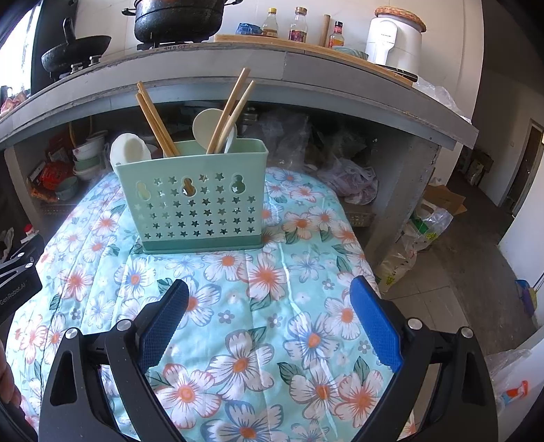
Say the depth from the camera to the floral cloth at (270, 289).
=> 25.4 cm
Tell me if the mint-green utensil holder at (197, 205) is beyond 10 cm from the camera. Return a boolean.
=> true
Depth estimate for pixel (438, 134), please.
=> 42.3 cm
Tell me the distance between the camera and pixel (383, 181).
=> 60.6 cm
